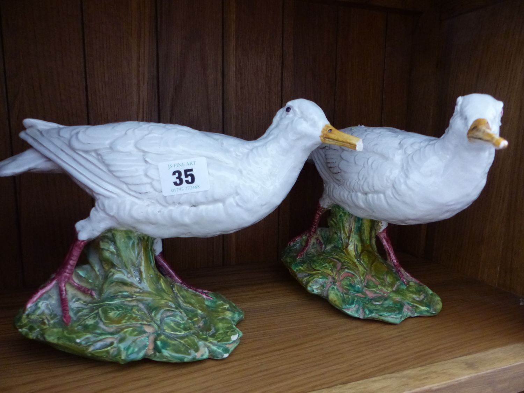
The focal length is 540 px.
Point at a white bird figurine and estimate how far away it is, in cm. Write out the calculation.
Position in the image: (412, 169)
Opposite edges: (318, 208), (500, 138)
Size in pixels = sqrt((500 - 318)^2 + (208 - 138)^2) = 195 px
Physical size ≈ 17.4 cm
Depth = focal length * physical size / size in pixels = 540 * 17.4 / 195 = 48.2 cm
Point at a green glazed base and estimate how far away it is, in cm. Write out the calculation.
Position in the image: (132, 310)
Opposite edges: (21, 310), (241, 319)
Size in pixels = sqrt((241 - 21)^2 + (319 - 310)^2) = 220 px
Physical size ≈ 18.1 cm
Depth = focal length * physical size / size in pixels = 540 * 18.1 / 220 = 44.4 cm
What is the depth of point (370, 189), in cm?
50.1
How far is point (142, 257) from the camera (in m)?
0.48
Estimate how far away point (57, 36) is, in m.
0.52
